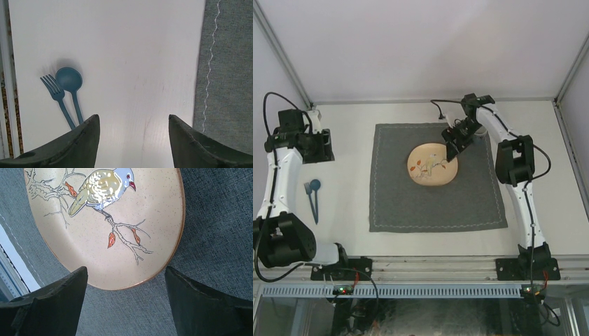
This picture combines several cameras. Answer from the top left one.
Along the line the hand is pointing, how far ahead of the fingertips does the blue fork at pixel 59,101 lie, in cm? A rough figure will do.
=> 12 cm.
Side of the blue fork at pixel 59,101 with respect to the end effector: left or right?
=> Left.
